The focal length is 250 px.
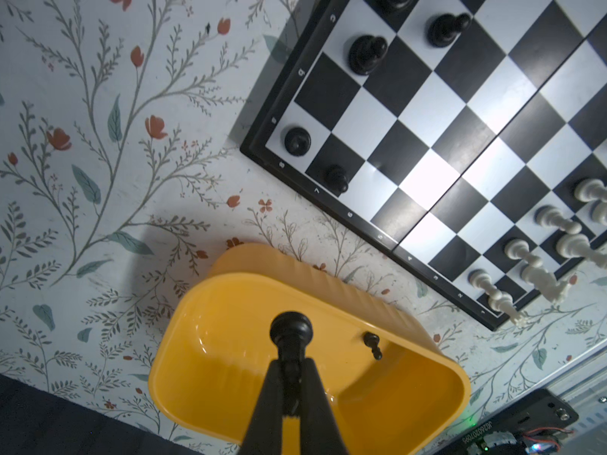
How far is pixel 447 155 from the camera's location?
18.7 centimetres

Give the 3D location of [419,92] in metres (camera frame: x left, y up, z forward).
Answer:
(-0.075, 0.082, 0.170)

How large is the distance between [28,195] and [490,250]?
0.382 metres

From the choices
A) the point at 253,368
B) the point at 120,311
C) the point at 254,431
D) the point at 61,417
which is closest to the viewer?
the point at 254,431

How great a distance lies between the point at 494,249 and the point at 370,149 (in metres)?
0.135

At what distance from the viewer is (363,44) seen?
150 millimetres

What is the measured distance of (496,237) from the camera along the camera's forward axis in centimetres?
21.5

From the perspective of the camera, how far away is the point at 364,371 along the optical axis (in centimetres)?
28.8

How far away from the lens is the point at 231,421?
23.4 centimetres

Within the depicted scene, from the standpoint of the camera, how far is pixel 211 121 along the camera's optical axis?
184 mm

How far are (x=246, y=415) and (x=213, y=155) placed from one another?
0.229m

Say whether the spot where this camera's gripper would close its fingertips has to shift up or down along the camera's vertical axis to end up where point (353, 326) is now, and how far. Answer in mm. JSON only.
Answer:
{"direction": "down", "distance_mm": 42}

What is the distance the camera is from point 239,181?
20.2 cm

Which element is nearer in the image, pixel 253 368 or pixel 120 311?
pixel 120 311

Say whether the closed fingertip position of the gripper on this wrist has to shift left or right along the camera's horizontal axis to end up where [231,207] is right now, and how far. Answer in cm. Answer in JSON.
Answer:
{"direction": "left", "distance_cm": 5.5}

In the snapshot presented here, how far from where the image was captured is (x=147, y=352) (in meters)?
0.267

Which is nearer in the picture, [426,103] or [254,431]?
[254,431]

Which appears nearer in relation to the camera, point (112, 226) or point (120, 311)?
point (112, 226)

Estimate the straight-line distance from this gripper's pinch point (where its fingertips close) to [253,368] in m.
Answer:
0.211

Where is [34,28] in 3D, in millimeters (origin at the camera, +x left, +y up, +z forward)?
(174, 120, 155)

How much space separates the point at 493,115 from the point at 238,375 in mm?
306

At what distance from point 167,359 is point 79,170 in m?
0.154

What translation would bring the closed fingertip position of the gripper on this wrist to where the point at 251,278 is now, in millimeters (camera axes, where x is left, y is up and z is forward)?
(27, 21, 65)

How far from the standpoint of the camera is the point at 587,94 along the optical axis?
0.581 ft

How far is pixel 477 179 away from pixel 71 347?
411 mm

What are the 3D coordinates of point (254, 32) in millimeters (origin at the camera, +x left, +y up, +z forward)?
(32, 119, 165)

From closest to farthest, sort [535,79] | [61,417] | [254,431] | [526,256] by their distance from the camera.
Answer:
[254,431]
[535,79]
[526,256]
[61,417]
